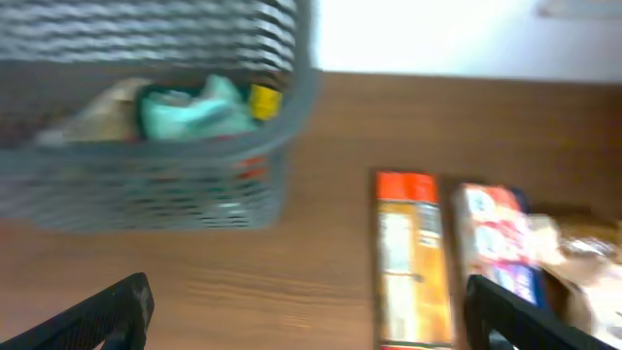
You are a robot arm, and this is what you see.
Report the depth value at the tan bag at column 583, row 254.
40.1 centimeters
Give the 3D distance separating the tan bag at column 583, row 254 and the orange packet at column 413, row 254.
21.7 centimeters
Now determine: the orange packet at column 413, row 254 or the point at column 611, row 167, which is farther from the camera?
the point at column 611, row 167
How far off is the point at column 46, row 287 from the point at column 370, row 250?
44.8 centimeters
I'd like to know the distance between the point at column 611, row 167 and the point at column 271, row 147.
59.2 centimeters
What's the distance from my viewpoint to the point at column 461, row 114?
55.3 centimeters
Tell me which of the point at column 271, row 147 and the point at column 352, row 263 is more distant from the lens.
the point at column 352, row 263
